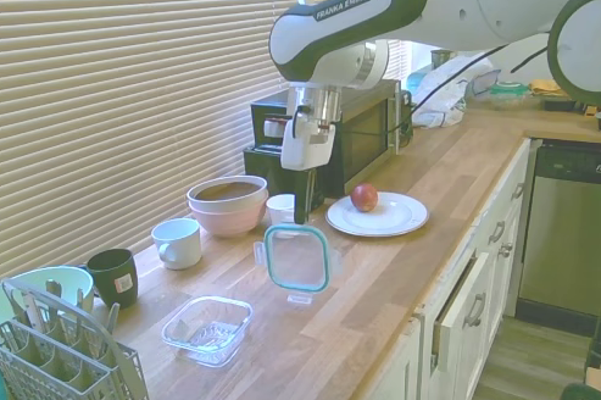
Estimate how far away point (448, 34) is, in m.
0.52
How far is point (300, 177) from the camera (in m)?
0.81
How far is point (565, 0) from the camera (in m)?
0.43
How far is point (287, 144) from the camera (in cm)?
72.3
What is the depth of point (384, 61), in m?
0.69
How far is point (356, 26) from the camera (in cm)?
55.2
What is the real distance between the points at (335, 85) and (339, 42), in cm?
12.2
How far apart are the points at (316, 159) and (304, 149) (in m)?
0.08
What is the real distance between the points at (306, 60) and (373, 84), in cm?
13.6
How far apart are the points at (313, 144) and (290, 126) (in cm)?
6.6
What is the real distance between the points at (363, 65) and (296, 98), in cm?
13.4
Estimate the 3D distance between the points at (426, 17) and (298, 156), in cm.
28.0
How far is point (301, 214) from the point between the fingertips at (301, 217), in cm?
1.2
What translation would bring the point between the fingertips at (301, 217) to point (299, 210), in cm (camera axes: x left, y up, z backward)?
0.4, 1.2, 1.2
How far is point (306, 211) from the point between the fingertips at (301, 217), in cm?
2.0
